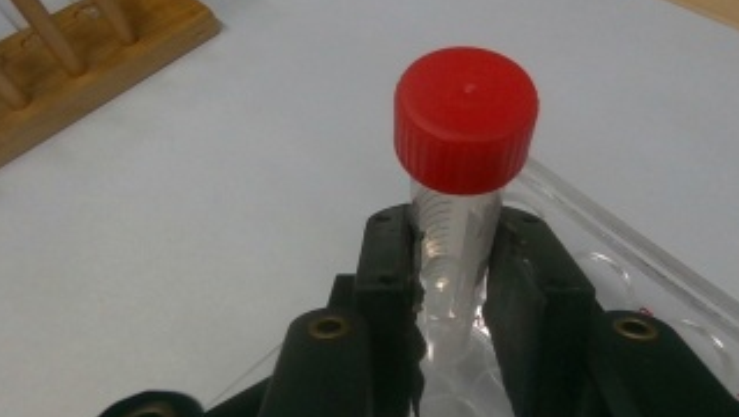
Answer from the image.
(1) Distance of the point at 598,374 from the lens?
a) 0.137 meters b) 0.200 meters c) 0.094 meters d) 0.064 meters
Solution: d)
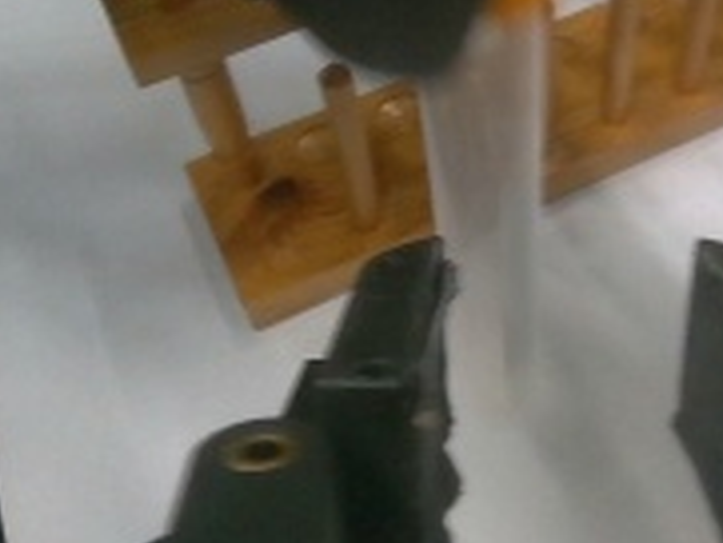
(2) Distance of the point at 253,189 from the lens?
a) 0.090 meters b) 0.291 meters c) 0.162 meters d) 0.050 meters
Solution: b)
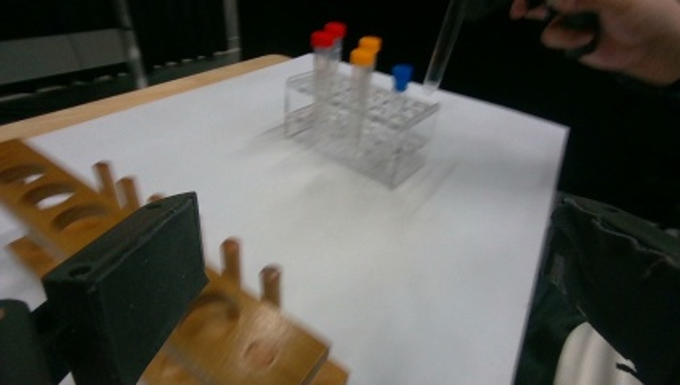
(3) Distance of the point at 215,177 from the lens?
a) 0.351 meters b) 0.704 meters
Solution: a)
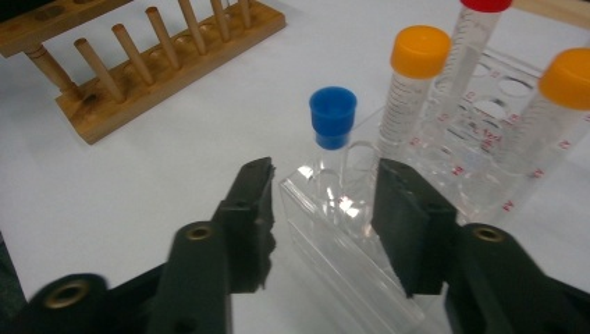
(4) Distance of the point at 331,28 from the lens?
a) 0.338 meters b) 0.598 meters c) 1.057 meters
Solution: a)
